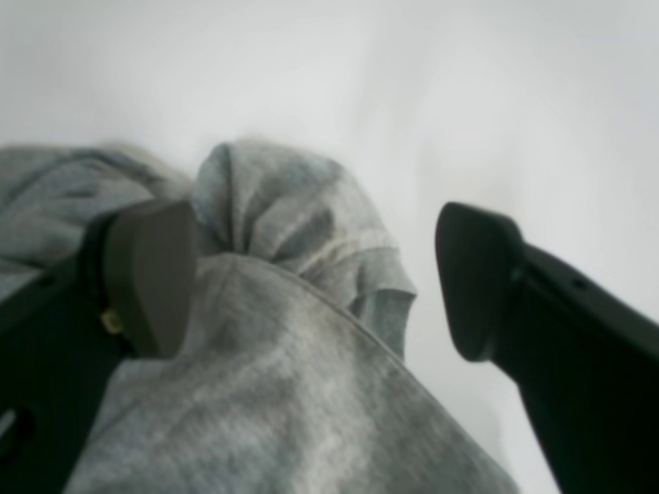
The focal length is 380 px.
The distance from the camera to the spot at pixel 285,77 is 25 centimeters.
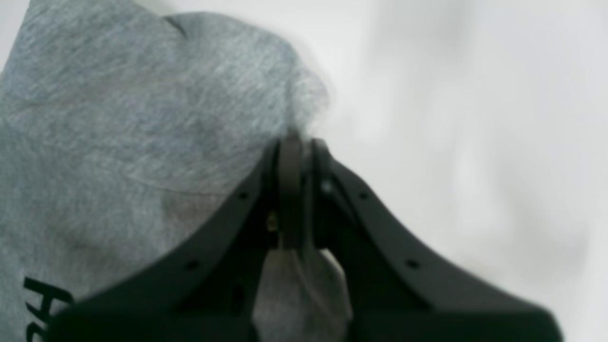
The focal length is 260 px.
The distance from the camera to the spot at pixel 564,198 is 11 centimeters.
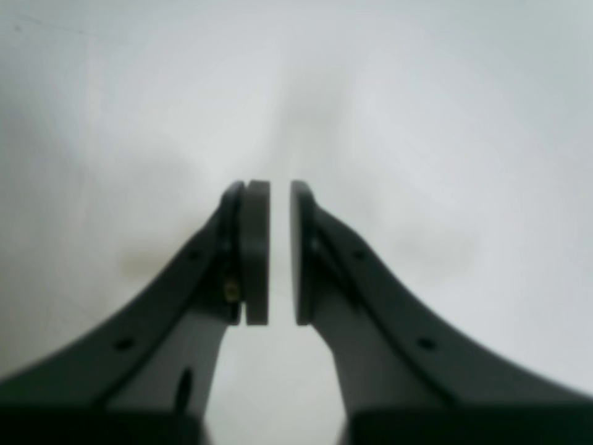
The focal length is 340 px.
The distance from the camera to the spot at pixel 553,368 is 19 centimeters.
